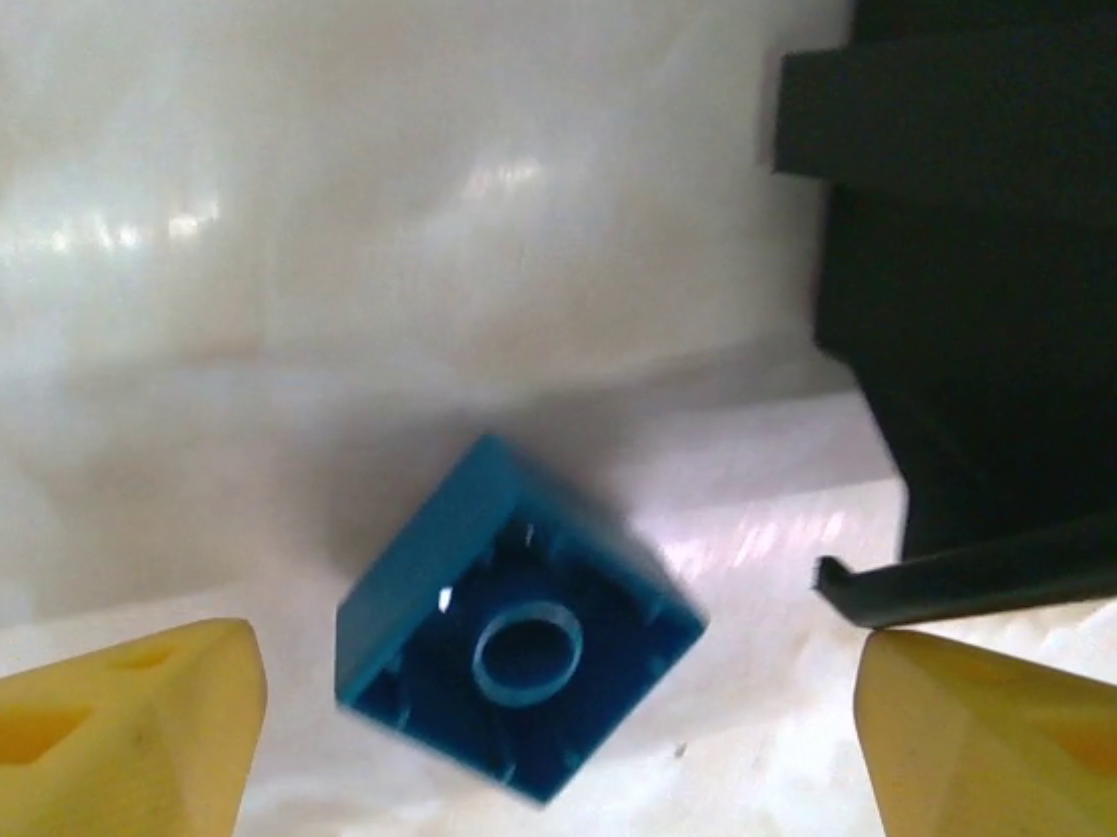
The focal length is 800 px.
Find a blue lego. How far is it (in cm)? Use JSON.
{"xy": [518, 642], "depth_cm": 9.6}
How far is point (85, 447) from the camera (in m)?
0.094
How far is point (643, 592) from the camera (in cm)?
9.3
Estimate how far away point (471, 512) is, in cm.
9.2
